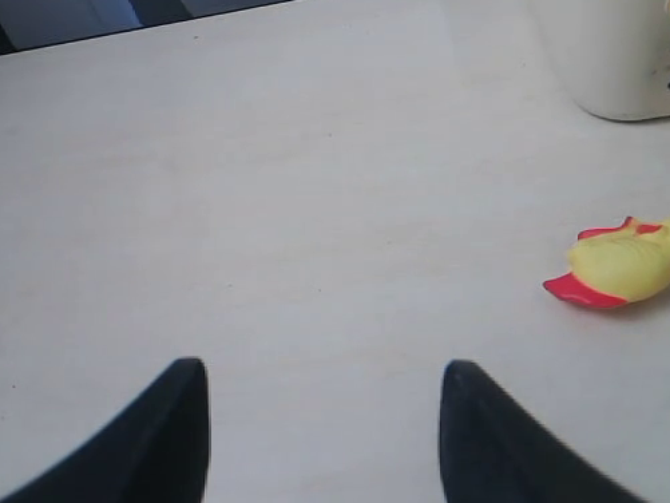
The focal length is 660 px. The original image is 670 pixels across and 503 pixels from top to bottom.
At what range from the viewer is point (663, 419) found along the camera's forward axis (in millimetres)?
358

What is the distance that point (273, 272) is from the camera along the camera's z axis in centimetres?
46.4

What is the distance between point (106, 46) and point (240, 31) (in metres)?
0.148

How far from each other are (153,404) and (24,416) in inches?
15.14

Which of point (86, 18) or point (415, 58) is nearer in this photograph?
point (415, 58)

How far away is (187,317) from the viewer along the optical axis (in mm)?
453

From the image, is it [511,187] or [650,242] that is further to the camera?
[511,187]

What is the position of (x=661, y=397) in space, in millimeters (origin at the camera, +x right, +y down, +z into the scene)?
(175, 78, 365)

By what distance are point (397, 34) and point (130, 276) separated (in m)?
0.325

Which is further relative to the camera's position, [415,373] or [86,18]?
[86,18]

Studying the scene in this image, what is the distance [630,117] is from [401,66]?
0.193 meters

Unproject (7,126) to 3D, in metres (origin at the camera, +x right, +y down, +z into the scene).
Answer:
(-0.315, -0.120, 0.627)

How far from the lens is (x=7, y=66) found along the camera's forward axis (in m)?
0.695

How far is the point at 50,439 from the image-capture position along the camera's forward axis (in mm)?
416

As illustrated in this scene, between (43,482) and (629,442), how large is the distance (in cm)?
34.2

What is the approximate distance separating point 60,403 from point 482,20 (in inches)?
18.31

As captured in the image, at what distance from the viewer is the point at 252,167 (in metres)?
0.532

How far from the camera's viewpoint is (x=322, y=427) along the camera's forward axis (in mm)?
389

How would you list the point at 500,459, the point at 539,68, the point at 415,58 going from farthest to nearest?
1. the point at 415,58
2. the point at 539,68
3. the point at 500,459

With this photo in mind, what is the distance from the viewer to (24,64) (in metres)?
0.690

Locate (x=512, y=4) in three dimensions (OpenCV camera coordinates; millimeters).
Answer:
(161, -224, 597)

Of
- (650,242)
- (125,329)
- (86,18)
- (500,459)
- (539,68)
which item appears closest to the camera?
(500,459)

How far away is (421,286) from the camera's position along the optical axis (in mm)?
434
